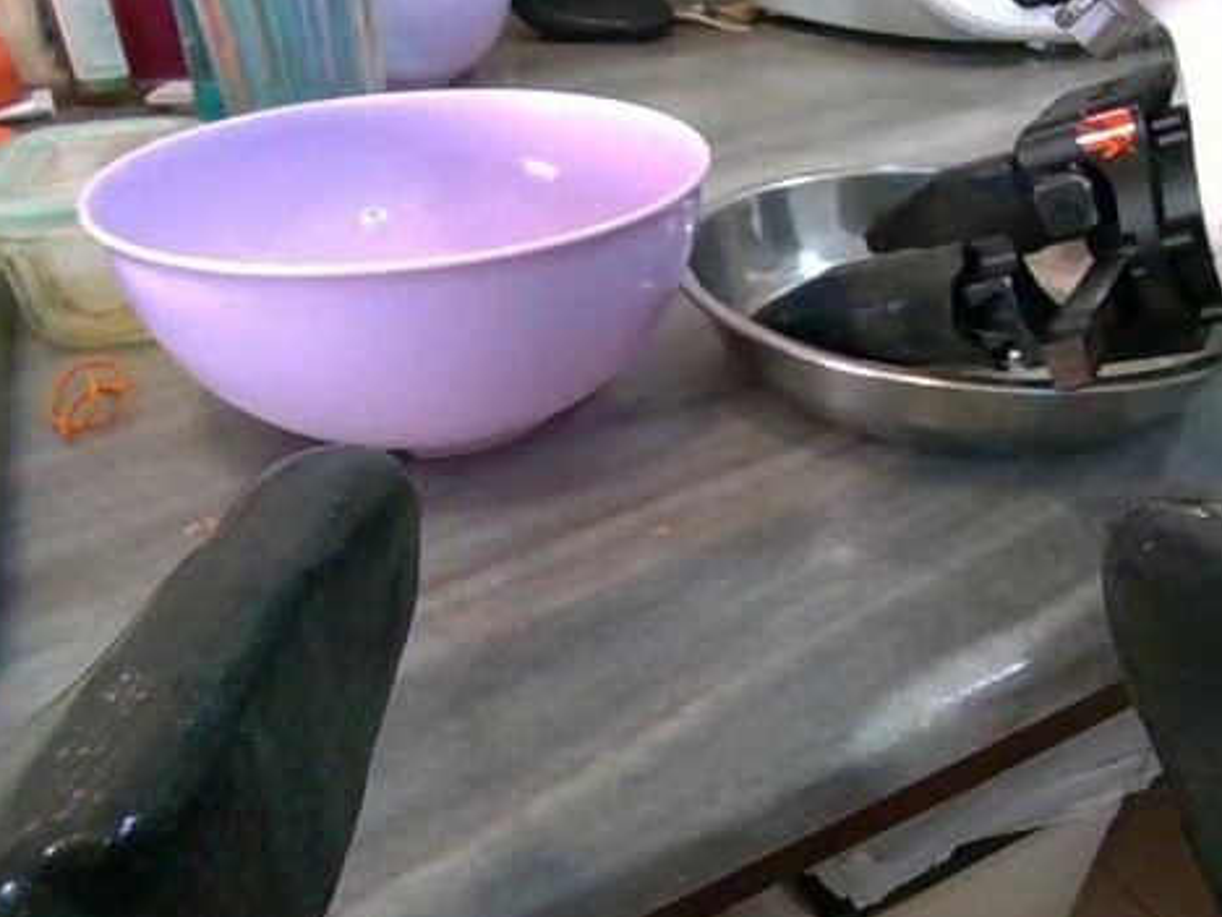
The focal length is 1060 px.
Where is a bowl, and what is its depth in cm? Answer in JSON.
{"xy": [413, 273], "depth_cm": 19.3}
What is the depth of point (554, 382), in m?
0.227
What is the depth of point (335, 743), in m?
0.080
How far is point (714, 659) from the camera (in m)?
0.199
